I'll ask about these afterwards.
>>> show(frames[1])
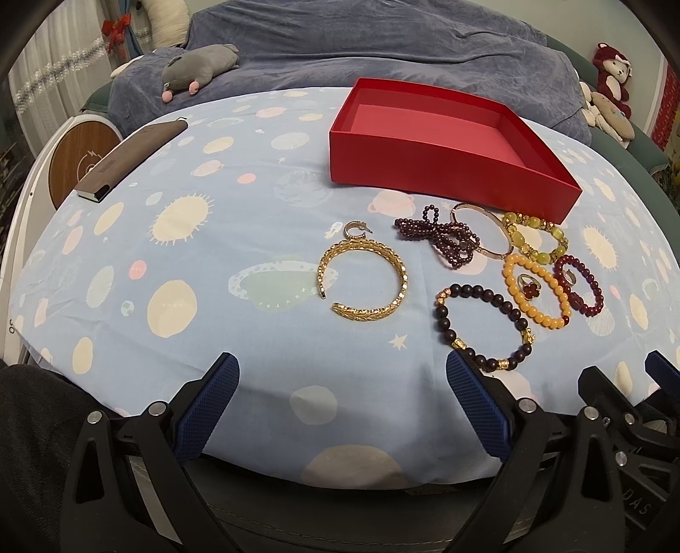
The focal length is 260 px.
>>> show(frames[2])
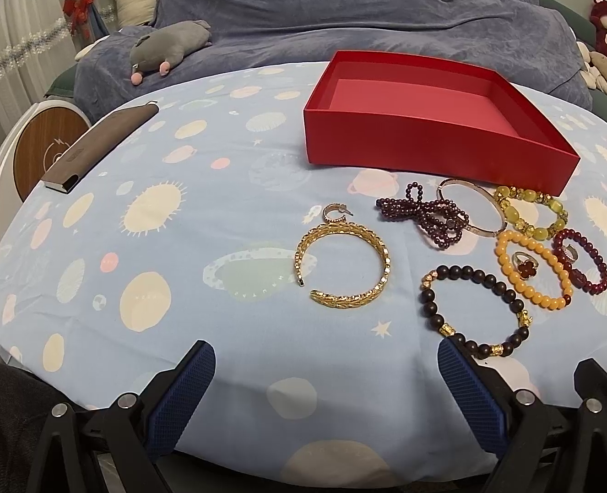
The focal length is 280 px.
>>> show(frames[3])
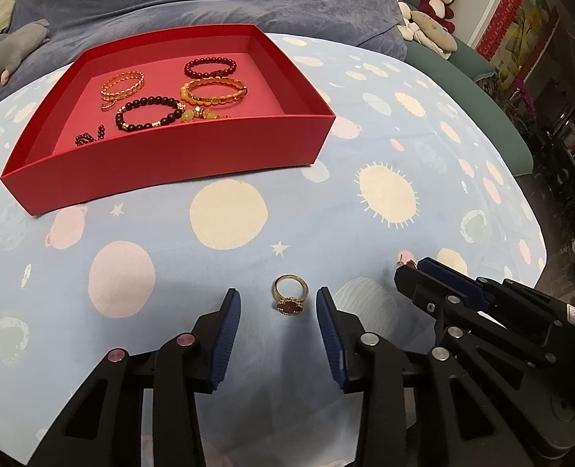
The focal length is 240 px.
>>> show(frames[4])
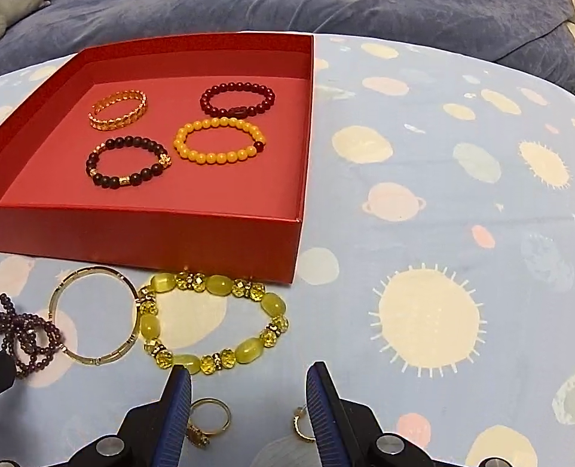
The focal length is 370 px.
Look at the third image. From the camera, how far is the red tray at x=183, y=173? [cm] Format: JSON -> {"answer_cm": 15}
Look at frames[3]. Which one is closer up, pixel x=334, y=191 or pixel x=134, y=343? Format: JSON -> {"answer": "pixel x=134, y=343"}
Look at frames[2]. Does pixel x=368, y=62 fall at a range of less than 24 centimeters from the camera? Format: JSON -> {"answer": false}
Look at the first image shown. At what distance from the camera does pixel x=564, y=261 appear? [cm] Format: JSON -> {"answer_cm": 17}
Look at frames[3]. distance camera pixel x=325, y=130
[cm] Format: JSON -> {"answer_cm": 16}
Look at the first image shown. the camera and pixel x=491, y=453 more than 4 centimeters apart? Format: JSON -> {"answer": true}
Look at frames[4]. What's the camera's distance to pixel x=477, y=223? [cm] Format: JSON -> {"answer_cm": 24}
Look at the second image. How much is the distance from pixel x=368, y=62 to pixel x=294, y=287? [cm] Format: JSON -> {"answer_cm": 35}
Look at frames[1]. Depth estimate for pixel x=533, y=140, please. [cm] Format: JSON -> {"answer_cm": 23}
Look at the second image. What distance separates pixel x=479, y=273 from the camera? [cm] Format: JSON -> {"answer_cm": 14}
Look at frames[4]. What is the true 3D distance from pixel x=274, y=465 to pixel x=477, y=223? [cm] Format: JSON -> {"answer_cm": 20}
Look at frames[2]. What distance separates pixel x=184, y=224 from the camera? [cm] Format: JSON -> {"answer_cm": 21}
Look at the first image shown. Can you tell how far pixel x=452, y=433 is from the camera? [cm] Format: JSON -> {"answer_cm": 11}
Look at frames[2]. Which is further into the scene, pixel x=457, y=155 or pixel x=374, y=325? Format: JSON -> {"answer": "pixel x=457, y=155"}
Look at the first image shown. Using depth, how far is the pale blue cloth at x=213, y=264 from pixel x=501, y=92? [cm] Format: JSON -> {"answer_cm": 115}
